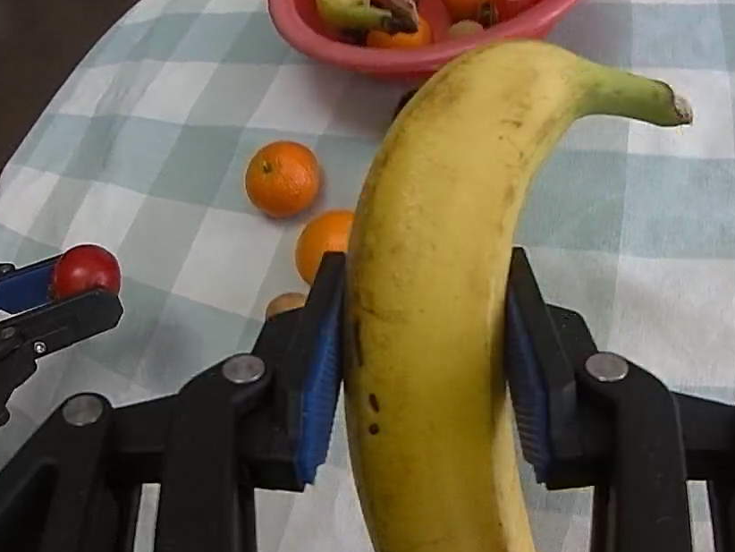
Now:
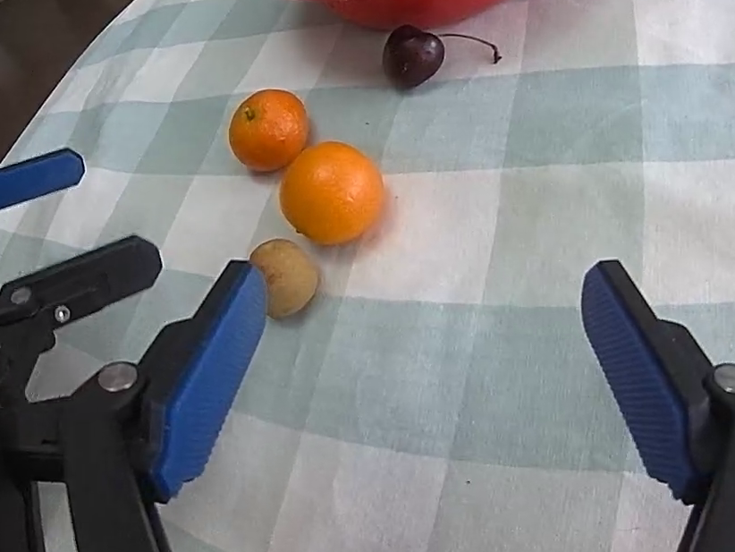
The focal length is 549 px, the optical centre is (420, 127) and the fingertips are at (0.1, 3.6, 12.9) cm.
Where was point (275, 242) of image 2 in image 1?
[289, 295]
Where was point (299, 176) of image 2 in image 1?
[314, 239]
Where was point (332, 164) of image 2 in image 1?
[343, 232]
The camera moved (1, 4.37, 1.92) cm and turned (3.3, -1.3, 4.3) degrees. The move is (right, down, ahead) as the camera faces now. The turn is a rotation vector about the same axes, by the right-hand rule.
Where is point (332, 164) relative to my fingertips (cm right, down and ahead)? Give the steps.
Match in image 1: (343, 232)
Lens distortion: small
Without the rotation = (343, 232) rotated by (-3.3, 1.3, -4.3) degrees = (364, 270)
Disparity in y = 270 − 164 = 106 px
Pixels from centre = 270 − 127 = 143 px
Depth = (focal length × move down − pixels from centre × move ahead) / disparity = (549 × 4.37 − 143 × 1.92) / 106 = (2399.13 − 274.56) / 106 = 2124.57 / 106 = 20.0 cm
Right of the camera = (x − centre x) × depth / focal length = (332 − 420) × 20.0 / 549 = -3.2 cm
Down from the camera = (y − centre y) × depth / focal length = (164 − 127) × 20.0 / 549 = 1.3 cm
From the fingertips = (right, down, depth) − fingertips = (-3.2, 1.3, 20.0) − (0.1, 3.6, 12.9) = (-3.3, -2.3, 7.1) cm
Between the fingers? no
